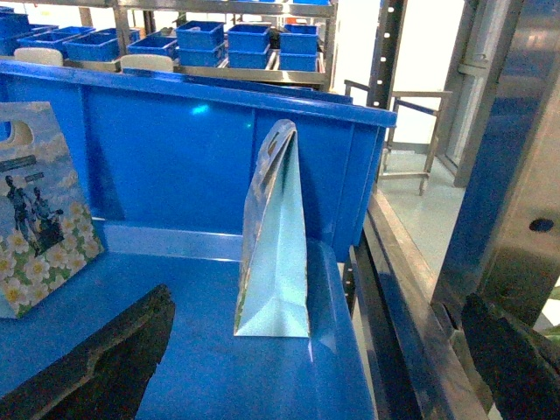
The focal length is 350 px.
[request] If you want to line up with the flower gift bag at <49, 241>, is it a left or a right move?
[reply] left
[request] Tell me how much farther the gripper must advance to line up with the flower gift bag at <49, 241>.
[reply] 6.7 in forward.
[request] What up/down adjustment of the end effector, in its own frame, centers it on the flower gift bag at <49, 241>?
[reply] 3.9 in down.
